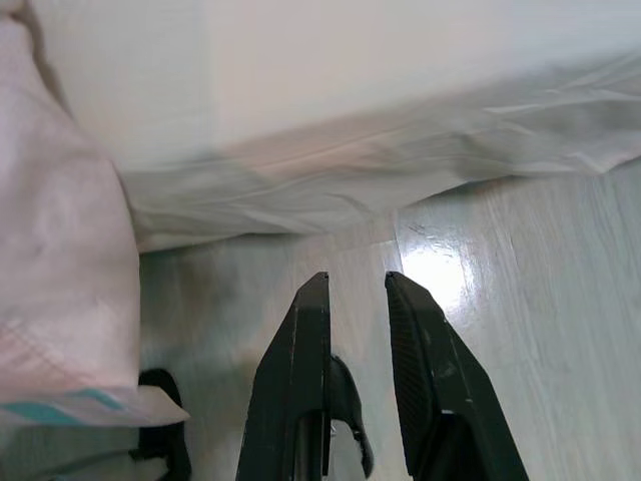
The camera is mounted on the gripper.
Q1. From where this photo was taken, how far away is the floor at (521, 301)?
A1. 591 millimetres.

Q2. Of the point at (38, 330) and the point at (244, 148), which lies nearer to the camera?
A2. The point at (38, 330).

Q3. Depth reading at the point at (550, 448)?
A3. 568 millimetres.

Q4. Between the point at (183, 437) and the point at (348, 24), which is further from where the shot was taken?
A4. The point at (183, 437).

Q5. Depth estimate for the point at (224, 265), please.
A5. 609 millimetres.

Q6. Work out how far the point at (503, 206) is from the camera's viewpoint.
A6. 607 millimetres.

